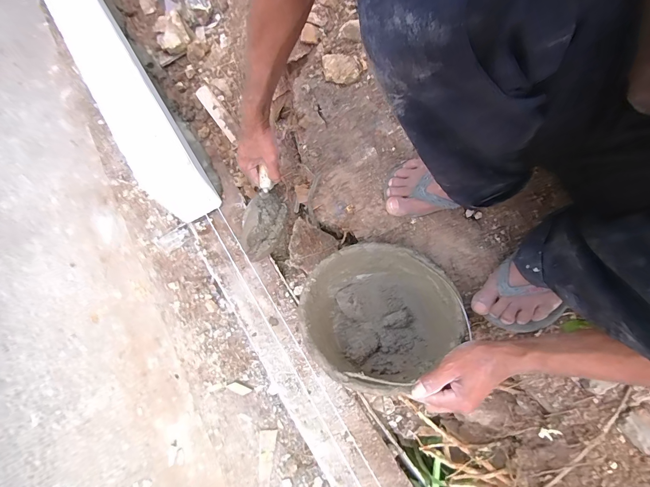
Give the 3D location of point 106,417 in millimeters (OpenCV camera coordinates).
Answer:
(-918, 733, 1288)

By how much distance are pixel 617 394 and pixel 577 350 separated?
13.7 centimetres

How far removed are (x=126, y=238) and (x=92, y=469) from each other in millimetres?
993

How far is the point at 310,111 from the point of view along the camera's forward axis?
0.591m

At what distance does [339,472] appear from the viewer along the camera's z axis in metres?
0.590

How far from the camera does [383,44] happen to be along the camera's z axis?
174 millimetres

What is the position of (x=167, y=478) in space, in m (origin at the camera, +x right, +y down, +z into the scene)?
(-0.622, 0.930, 1.212)

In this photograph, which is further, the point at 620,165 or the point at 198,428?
the point at 198,428

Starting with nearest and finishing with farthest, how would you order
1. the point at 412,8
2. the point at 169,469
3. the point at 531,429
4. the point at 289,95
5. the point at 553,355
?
the point at 412,8, the point at 553,355, the point at 531,429, the point at 289,95, the point at 169,469

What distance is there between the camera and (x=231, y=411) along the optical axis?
129.1 centimetres

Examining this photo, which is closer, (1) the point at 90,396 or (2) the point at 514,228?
(2) the point at 514,228

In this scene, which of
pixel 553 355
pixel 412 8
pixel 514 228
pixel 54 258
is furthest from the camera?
pixel 54 258

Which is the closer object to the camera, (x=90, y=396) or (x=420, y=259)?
(x=420, y=259)

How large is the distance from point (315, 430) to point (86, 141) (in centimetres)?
188.9

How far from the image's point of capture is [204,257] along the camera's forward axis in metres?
0.718

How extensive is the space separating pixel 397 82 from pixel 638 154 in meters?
0.240

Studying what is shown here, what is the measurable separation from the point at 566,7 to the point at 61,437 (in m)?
1.840

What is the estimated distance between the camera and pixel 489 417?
20.02 inches

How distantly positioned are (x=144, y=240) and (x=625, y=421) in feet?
5.678

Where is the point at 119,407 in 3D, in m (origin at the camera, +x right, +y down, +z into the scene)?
(-0.867, 0.696, 1.296)

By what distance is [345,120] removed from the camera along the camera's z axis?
22.86 inches

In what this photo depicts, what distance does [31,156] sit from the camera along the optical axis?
161.7 cm

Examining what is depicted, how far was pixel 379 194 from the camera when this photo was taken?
55.1 centimetres
